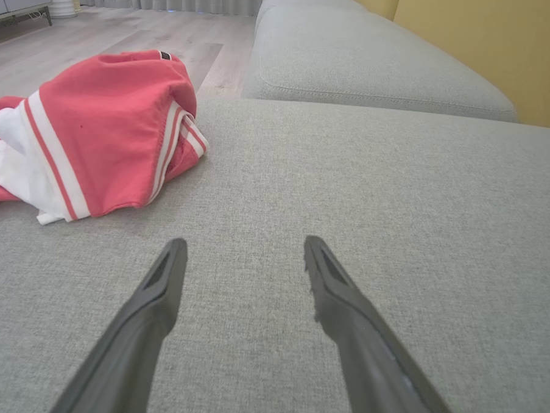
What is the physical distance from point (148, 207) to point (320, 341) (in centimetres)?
15.0

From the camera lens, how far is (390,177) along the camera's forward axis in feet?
0.89

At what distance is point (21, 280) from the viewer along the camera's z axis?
0.16 meters

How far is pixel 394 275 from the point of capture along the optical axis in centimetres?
19.3

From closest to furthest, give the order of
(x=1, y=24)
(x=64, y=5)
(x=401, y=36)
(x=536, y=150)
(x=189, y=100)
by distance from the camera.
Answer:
(x=189, y=100), (x=536, y=150), (x=401, y=36), (x=1, y=24), (x=64, y=5)

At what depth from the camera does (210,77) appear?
1601mm

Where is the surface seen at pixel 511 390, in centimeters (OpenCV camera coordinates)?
(12.0, 9.3, 15.2)

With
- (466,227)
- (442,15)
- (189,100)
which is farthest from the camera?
(442,15)

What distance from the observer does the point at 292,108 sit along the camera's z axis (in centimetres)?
39.4

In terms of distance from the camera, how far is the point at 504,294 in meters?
0.19

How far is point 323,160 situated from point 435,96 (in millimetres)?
449

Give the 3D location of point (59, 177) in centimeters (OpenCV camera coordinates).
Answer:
(-14.4, -2.0, 18.5)

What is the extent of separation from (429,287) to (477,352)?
0.134 ft

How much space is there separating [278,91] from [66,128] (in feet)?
1.52

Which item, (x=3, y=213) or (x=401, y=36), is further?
(x=401, y=36)

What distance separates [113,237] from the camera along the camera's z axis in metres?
0.19

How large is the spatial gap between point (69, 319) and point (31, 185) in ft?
0.33

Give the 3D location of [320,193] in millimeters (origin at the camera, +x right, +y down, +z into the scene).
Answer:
(36, -10, 245)

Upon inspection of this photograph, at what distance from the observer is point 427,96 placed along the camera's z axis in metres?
0.60

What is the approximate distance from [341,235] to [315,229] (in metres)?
0.02

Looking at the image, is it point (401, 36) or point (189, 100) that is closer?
point (189, 100)

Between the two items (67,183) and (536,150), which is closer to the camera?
(67,183)

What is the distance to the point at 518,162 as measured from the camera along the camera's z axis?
0.32 meters
